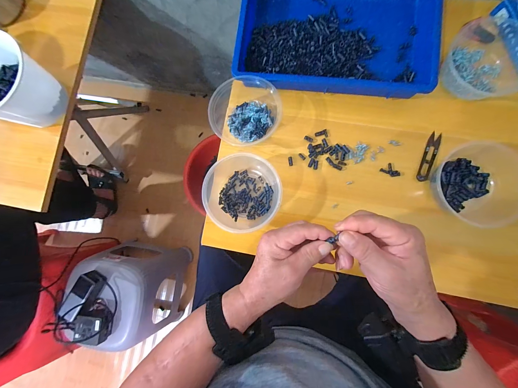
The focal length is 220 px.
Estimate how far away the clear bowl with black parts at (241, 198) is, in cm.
43.3
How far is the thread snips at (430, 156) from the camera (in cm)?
42.8
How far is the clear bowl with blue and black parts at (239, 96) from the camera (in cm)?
44.4
